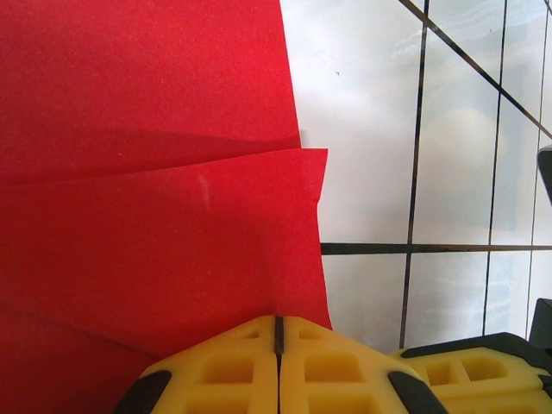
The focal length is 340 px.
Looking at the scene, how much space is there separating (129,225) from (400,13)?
13.2 centimetres

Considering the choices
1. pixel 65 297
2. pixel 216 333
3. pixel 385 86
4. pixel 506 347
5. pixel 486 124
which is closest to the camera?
pixel 65 297

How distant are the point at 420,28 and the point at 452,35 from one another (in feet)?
0.11

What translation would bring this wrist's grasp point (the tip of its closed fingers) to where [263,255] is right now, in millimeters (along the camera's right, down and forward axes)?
(-4, -21, 0)

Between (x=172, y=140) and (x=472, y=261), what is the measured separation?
0.18 metres

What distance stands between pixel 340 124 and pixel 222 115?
0.150ft

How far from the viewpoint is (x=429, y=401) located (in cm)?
5.5

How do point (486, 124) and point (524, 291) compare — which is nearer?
point (486, 124)

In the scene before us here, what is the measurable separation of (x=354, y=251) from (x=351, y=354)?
0.05m

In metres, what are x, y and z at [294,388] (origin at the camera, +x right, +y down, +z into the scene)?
(0.003, 0.031, 0.059)

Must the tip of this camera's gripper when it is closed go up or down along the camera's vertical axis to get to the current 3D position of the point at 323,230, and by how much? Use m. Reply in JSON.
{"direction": "up", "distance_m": 0.027}

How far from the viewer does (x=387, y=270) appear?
0.445 ft

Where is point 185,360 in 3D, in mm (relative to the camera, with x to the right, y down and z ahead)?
(-18, 30, 68)

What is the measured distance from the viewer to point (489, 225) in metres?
0.21

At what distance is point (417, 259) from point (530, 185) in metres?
0.18

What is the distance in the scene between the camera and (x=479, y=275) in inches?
7.92

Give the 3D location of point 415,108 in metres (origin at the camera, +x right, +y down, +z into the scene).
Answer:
(0.060, -0.043, 0.145)

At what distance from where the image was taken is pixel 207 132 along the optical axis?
82 millimetres

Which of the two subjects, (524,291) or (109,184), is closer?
(109,184)

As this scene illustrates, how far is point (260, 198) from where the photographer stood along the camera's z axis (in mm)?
92

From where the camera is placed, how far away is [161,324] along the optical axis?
2.91 inches

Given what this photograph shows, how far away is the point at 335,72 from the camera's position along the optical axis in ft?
0.36

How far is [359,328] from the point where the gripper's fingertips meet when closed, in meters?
0.04

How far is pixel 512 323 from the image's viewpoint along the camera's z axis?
24.8 centimetres

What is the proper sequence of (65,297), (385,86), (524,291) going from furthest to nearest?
(524,291) → (385,86) → (65,297)

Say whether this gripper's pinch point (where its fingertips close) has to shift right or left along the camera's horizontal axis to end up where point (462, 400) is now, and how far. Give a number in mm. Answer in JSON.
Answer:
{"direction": "right", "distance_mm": 49}

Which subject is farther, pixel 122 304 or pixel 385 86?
pixel 385 86
